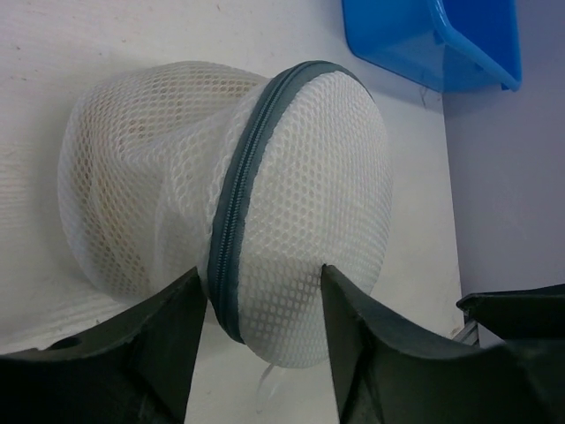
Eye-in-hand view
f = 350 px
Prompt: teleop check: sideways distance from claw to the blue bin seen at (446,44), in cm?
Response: 18.3 cm right

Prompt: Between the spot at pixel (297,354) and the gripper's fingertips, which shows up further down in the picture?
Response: the spot at pixel (297,354)

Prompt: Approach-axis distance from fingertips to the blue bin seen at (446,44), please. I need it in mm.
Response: ~304 mm

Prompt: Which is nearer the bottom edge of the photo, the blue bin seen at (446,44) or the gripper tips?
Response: the gripper tips

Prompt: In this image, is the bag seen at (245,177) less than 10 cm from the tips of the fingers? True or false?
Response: true

